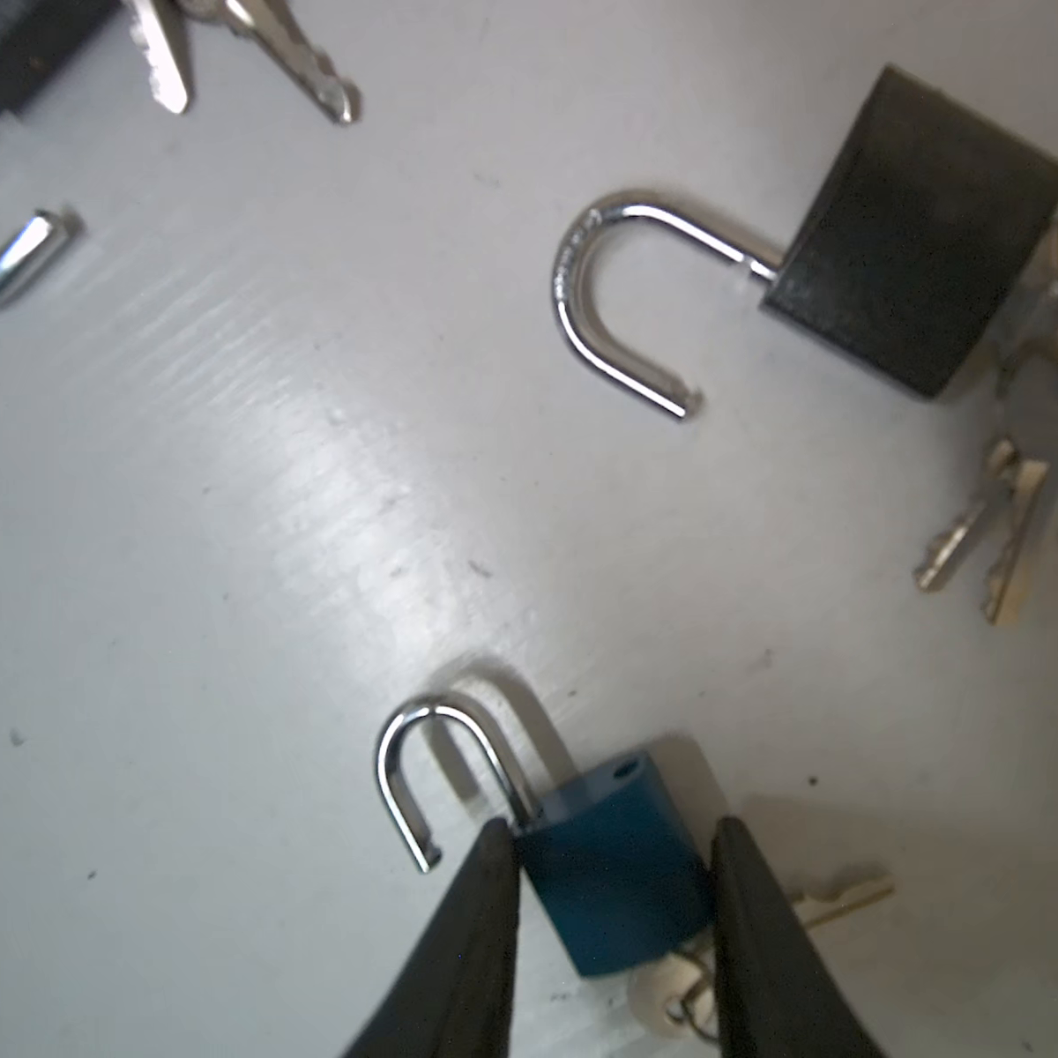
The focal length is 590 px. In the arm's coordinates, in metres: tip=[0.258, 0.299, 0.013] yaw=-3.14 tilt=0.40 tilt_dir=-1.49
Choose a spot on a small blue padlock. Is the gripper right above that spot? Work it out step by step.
Small blue padlock: pixel (609, 857)
Spot straight below the gripper: (610, 852)
Gap right in the picture ≈ 0.001 m
Gap up in the picture ≈ 0.003 m
Picture right, in the arm's axes = (cos(yaw), sin(yaw)) = (cos(-3.14), sin(-3.14)) = (-1.000, -0.002)
Picture up, in the arm's axes = (-sin(yaw), cos(yaw)) = (0.002, -1.000)
Move = gap right * picture right + gap up * picture up = 0.001 * (-1.000, -0.002) + 0.003 * (0.002, -1.000) = (-0.001, -0.003) m
Goal = tip + move = (0.258, 0.299) + (-0.001, -0.003) = (0.257, 0.296) m
Distance to move = sqrt((-0.001)^2 + (-0.003)^2) = 0.003 m
Lined up (within 0.02 m)? 0.003 < 0.02, so yes
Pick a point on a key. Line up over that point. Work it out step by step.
Key: pixel (292, 53)
Spot straight below the gripper: (610, 852)
Gap right in the picture ≈ -0.050 m
Gap up in the picture ≈ 0.118 m
Picture right, in the arm's axes = (cos(yaw), sin(yaw)) = (cos(-3.14), sin(-3.14)) = (-1.000, -0.002)
Picture up, in the arm's axes = (-sin(yaw), cos(yaw)) = (0.002, -1.000)
Move = gap right * picture right + gap up * picture up = -0.050 * (-1.000, -0.002) + 0.118 * (0.002, -1.000) = (0.050, -0.118) m
Goal = tip + move = (0.258, 0.299) + (0.050, -0.118) = (0.308, 0.181) m
Distance to move = sqrt(0.050^2 + (-0.118)^2) = 0.128 m
Lined up before moving (within 0.02 m)? 0.128 >= 0.02, so no
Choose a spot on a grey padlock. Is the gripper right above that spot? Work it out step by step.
Grey padlock: pixel (904, 262)
Spot straight below the gripper: (610, 852)
Gap right in the picture ≈ 0.040 m
Gap up in the picture ≈ 0.083 m
Picture right, in the arm's axes = (cos(yaw), sin(yaw)) = (cos(-3.14), sin(-3.14)) = (-1.000, -0.002)
Picture up, in the arm's axes = (-sin(yaw), cos(yaw)) = (0.002, -1.000)
Move = gap right * picture right + gap up * picture up = 0.040 * (-1.000, -0.002) + 0.083 * (0.002, -1.000) = (-0.040, -0.083) m
Goal = tip + move = (0.258, 0.299) + (-0.040, -0.083) = (0.218, 0.216) m
Distance to move = sqrt((-0.040)^2 + (-0.083)^2) = 0.092 m
Lined up (within 0.02 m)? 0.092 >= 0.02, so no
